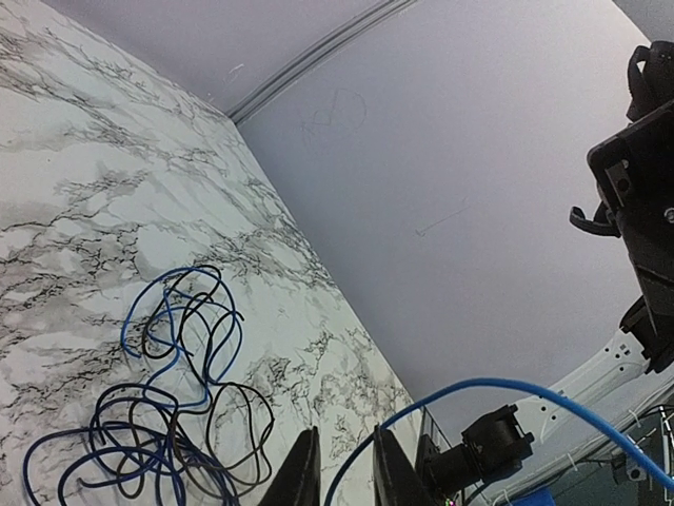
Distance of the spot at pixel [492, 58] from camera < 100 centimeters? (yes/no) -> yes
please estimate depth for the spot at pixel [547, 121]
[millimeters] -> The spot at pixel [547, 121] sits about 587 millimeters away.
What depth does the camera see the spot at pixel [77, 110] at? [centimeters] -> Depth: 23.7 centimeters.
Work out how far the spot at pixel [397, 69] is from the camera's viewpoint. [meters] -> 0.666 meters or so.
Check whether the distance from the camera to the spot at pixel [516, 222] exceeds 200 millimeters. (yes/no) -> yes
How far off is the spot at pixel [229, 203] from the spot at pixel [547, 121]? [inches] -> 23.7 inches or so.
